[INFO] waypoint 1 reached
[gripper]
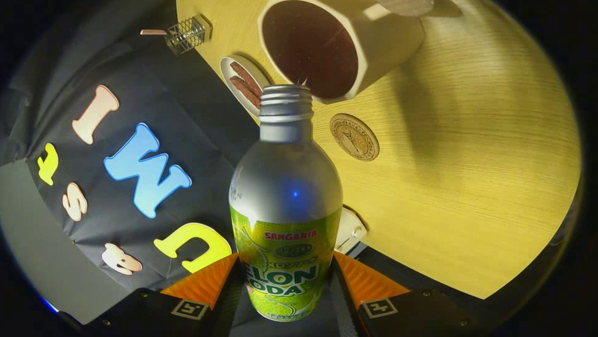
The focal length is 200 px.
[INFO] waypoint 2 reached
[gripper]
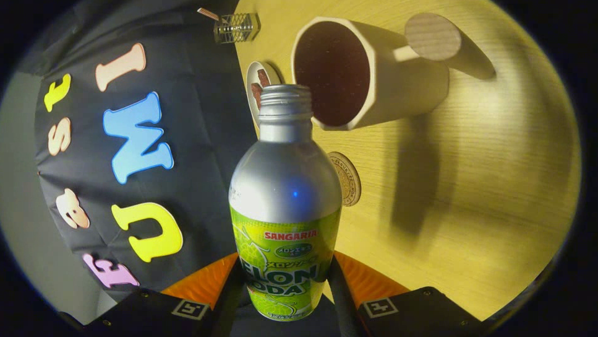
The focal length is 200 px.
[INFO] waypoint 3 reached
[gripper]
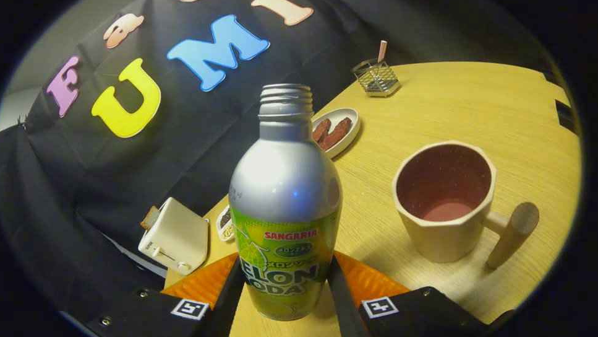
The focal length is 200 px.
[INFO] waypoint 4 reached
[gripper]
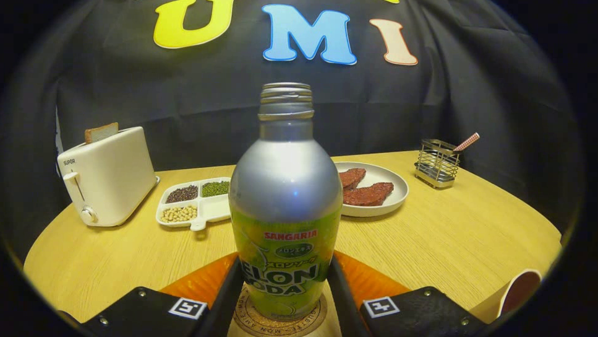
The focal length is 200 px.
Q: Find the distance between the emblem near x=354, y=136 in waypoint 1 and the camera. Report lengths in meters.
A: Estimated at 0.314 meters.
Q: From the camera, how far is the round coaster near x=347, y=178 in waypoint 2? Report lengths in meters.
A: It's about 0.302 meters away.
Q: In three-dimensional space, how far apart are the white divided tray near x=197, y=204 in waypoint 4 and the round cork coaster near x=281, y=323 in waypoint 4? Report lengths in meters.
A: About 0.245 meters.
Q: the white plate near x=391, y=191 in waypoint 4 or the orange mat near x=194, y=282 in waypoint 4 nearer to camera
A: The orange mat is nearer the lens.
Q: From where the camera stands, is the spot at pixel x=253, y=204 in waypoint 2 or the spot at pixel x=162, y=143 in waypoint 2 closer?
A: the spot at pixel x=253, y=204 in waypoint 2
